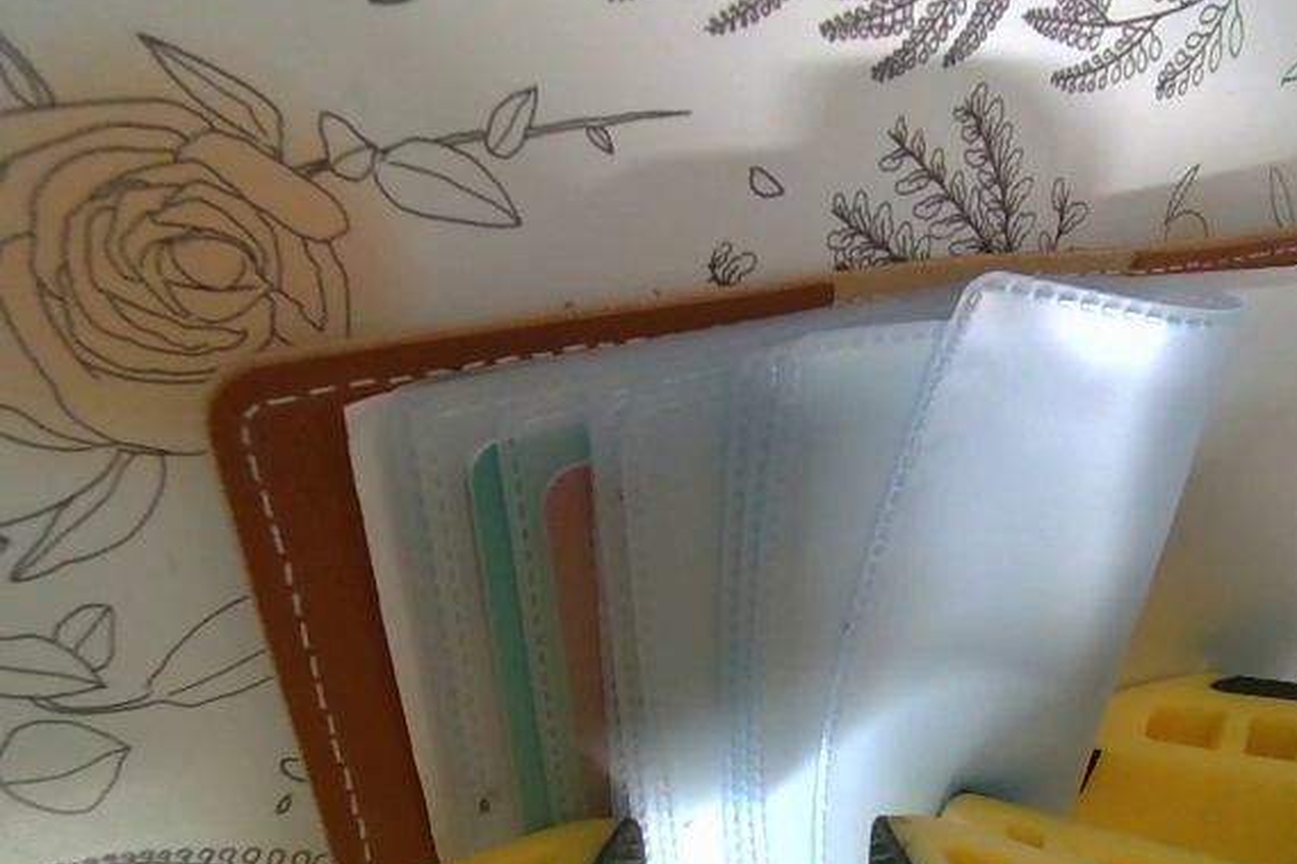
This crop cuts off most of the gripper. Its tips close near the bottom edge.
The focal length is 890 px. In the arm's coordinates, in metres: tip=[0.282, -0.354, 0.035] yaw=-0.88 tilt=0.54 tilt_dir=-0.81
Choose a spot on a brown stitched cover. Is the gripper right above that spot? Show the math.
Brown stitched cover: pixel (276, 416)
Where the gripper would land: (717, 812)
Gap right in the picture ≈ -0.034 m
Gap up in the picture ≈ 0.050 m
Picture right, in the arm's axes = (cos(yaw), sin(yaw)) = (cos(-0.88), sin(-0.88)) = (0.637, -0.771)
Picture up, in the arm's axes = (-sin(yaw), cos(yaw)) = (0.771, 0.637)
Move = gap right × picture right + gap up × picture up = -0.034 × (0.637, -0.771) + 0.050 × (0.771, 0.637) = (0.017, 0.058) m
Target = tip + move = (0.282, -0.354) + (0.017, 0.058) = (0.299, -0.296) m
Length of the move = √(0.017² + 0.058²) = 0.060 m
Lined up (within 0.02 m)? 0.060 ≥ 0.02, so no
